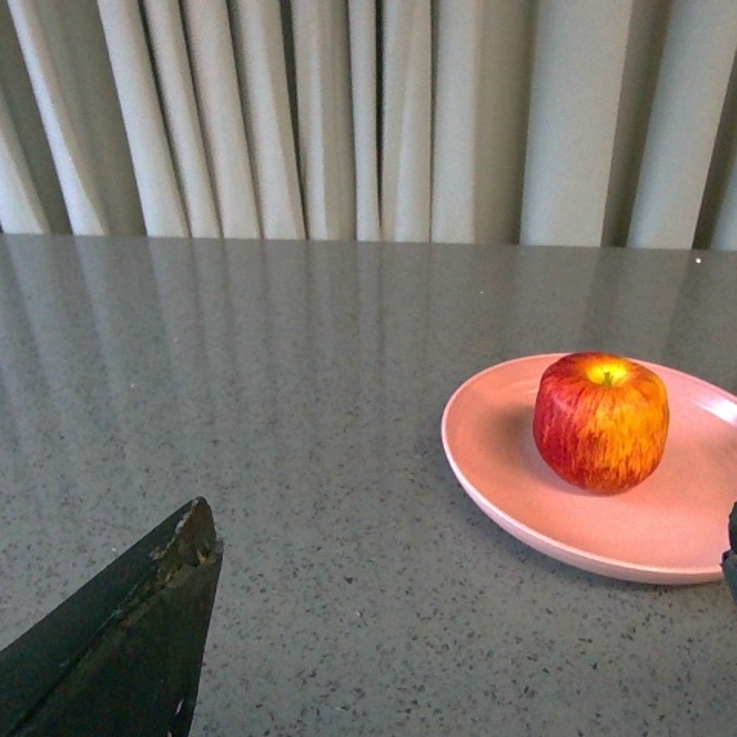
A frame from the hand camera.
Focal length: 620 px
**Question:** Does the apple surpass 0.05 metres in width? Write 1 for yes and 0 for no.
**Answer:** 1

**Question:** The apple — depth? Answer in metres. Number only.
**Answer:** 0.296

**Question:** Can you tell how far the plate is from the camera? Answer in metres. Number only.
**Answer:** 0.319

**Question:** Work out how far the apple at (602,423) is from the plate at (684,515). Answer in metres. Number only.
**Answer:** 0.074

